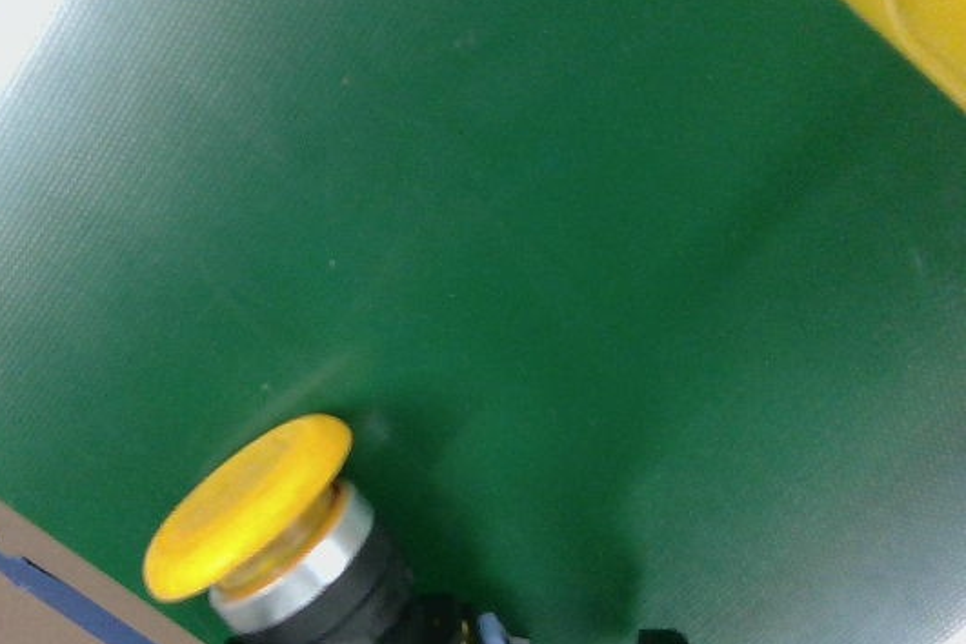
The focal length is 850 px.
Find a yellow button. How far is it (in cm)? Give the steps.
Pixel: (268, 484)
Endpoints: (149, 588), (341, 421)
Apparent span = √((341 - 149)² + (588 - 421)²) = 254 px
Actual span ≈ 4.0 cm
Depth = focal length · actual span / apparent span = 850 · 4.0 / 254 = 13.4 cm
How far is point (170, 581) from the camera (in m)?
0.13
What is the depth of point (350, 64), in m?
0.13
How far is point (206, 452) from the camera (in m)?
0.15
